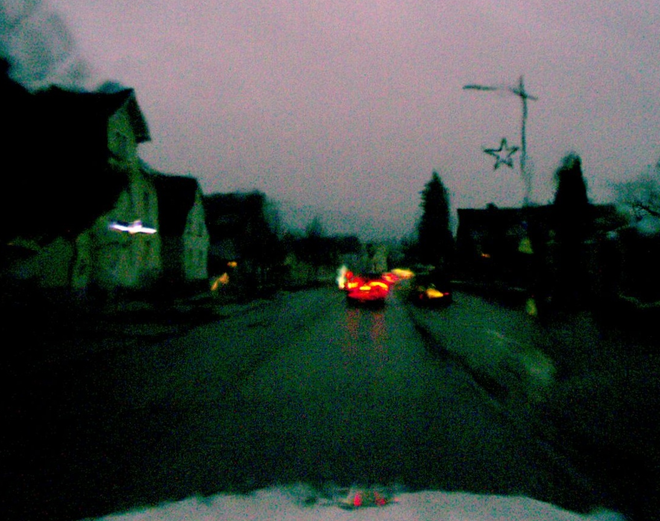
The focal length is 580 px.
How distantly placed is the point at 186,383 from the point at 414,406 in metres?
3.44

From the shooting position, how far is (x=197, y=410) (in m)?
6.68

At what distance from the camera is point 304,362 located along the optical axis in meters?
9.99

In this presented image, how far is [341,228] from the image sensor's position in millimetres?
48457

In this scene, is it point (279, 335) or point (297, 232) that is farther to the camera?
point (297, 232)

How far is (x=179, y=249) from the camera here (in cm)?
4779

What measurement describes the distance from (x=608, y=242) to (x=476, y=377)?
8745 millimetres

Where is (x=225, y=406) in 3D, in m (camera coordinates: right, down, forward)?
(-1.24, 1.70, 6.88)

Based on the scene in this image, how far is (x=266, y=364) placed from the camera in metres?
9.83

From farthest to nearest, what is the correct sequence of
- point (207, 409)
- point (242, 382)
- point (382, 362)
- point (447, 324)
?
point (447, 324) → point (382, 362) → point (242, 382) → point (207, 409)

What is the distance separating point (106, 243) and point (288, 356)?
23833 mm

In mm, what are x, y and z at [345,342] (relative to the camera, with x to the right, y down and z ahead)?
(327, 1831, 13185)

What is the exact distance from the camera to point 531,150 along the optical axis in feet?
70.1

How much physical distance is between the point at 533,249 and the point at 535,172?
2797 mm

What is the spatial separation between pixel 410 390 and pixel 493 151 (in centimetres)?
1606

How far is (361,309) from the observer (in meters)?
27.5

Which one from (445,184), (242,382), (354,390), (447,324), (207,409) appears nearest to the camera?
(207,409)

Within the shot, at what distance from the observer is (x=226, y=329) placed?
1745 centimetres

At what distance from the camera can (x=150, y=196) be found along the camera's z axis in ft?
136

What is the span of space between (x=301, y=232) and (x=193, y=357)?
60129 mm

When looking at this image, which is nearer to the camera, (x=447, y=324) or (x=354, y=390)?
(x=354, y=390)

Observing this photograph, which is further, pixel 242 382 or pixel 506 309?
pixel 506 309

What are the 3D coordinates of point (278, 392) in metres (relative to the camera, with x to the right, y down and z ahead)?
(-0.69, 1.71, 7.67)
